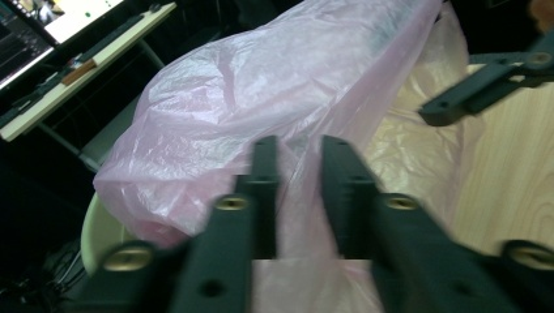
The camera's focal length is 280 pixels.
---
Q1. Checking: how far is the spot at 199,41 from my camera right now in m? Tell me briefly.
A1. I'd estimate 1.90 meters.

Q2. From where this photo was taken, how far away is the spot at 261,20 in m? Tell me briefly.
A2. Somewhere near 1.44 meters.

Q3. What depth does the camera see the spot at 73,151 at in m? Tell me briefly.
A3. I'd say 1.61 meters.

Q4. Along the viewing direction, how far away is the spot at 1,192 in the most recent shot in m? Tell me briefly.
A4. Estimated at 1.27 meters.

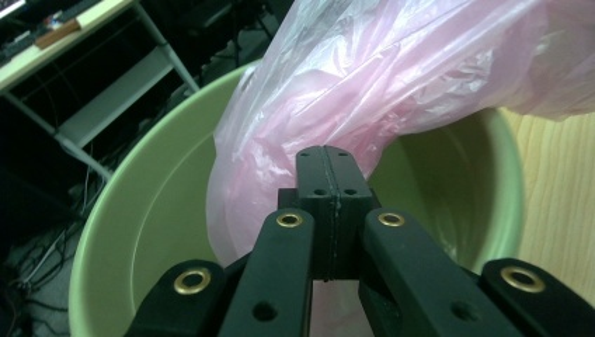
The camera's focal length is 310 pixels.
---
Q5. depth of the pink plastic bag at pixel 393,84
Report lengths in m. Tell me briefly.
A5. Roughly 0.13 meters.

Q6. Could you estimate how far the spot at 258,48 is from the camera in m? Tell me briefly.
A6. 2.08 meters from the camera.

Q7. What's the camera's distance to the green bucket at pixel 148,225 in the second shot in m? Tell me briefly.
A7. Roughly 0.20 meters from the viewpoint.

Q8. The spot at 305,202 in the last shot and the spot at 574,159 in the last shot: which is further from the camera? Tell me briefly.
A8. The spot at 574,159 in the last shot is more distant.

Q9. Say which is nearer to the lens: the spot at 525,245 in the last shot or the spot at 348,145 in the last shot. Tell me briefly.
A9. the spot at 348,145 in the last shot

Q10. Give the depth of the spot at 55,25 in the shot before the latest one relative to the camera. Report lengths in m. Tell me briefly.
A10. Estimated at 1.48 meters.

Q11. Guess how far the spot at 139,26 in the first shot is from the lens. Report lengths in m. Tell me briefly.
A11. Looks like 1.50 meters.

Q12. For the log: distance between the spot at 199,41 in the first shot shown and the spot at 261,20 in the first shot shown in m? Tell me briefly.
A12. Around 0.65 meters.

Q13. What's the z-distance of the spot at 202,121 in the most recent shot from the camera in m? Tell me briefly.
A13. 0.23 meters, roughly.

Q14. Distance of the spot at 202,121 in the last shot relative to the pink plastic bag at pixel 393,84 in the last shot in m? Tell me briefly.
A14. Looks like 0.15 meters.

